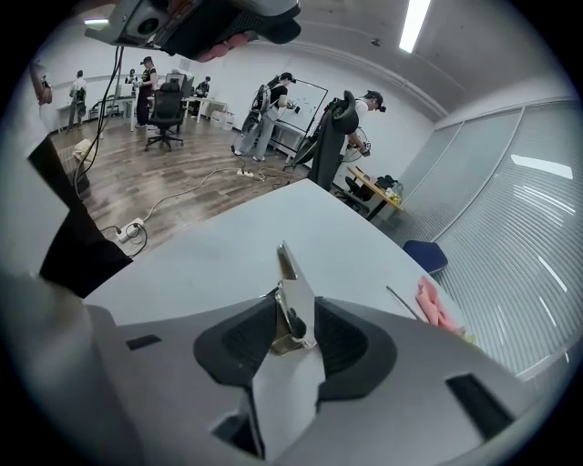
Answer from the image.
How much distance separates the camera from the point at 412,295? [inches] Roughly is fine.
10 inches.

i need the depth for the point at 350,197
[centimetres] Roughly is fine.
103 centimetres.

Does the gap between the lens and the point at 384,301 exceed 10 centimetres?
Yep.

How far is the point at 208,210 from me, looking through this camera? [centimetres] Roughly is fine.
114 centimetres.

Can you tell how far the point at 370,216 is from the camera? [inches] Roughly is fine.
76 inches.

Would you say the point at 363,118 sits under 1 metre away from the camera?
Nope.

